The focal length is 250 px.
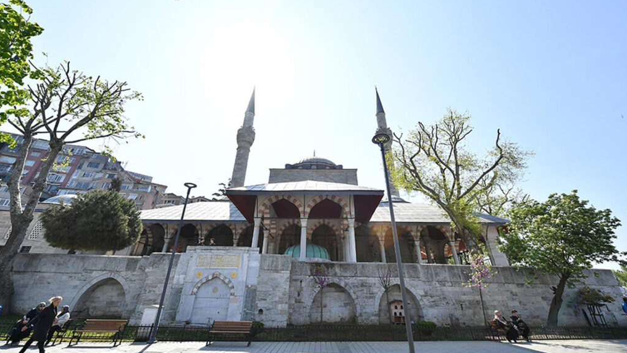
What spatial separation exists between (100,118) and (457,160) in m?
20.6

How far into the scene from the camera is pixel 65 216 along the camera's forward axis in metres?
13.4

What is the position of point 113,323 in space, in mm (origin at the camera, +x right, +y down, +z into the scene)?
(-5872, 4297, 7370)

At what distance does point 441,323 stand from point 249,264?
852 centimetres

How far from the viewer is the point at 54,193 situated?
37124 millimetres

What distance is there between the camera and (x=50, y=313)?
5203 millimetres

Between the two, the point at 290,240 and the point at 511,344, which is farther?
the point at 290,240

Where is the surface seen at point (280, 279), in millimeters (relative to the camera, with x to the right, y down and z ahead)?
(-1338, 4200, 10273)

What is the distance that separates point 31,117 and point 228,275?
38.7ft

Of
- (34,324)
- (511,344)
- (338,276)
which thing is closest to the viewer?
(34,324)

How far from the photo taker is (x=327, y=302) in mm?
10912

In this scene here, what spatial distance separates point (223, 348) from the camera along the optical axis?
22.4 ft

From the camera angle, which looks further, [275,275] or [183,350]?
[275,275]

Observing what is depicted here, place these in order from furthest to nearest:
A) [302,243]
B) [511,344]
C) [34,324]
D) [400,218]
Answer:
[400,218] → [302,243] → [511,344] → [34,324]

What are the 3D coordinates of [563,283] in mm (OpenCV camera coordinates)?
(10685, 4574, 10716)

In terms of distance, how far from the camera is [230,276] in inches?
393

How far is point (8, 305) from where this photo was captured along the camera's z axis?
1055 cm

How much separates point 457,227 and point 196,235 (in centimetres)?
1887

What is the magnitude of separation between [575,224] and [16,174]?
24.3 m

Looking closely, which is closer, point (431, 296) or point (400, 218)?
point (431, 296)

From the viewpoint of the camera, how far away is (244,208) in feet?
50.0

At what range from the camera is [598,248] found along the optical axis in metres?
10.1

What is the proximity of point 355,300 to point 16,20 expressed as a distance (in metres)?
13.3
